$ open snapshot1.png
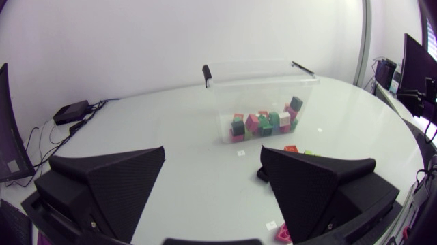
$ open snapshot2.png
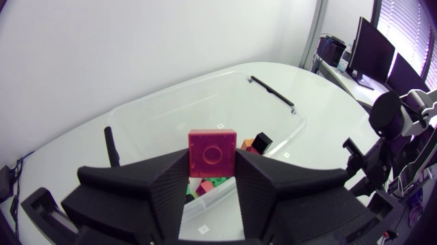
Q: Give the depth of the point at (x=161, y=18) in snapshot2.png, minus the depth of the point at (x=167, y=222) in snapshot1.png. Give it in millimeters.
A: 175 millimeters
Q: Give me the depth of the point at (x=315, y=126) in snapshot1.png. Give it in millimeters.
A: around 429 millimeters
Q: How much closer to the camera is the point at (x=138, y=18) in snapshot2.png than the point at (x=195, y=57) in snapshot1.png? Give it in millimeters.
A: 329 millimeters
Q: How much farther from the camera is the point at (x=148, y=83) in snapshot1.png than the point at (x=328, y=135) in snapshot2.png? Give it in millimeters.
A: 279 millimeters
